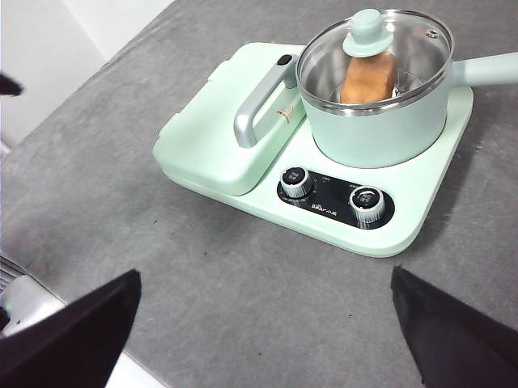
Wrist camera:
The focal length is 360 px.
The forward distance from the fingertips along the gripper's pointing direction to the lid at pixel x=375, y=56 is 28.6 centimeters.
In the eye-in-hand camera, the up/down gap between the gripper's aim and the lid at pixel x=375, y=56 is 6.6 centimeters up.
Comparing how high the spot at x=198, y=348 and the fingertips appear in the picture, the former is lower.
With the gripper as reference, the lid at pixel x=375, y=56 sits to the right.
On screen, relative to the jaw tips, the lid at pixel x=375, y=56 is higher.
